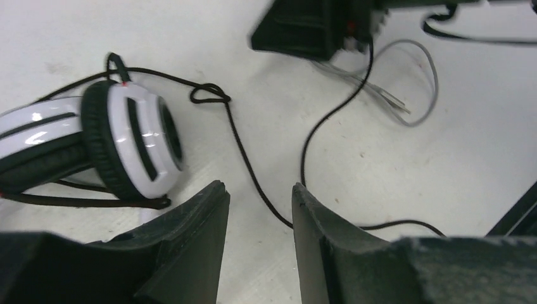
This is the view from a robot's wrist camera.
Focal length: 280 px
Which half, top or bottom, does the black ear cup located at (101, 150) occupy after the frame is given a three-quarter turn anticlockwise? Top
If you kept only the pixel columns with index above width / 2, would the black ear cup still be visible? No
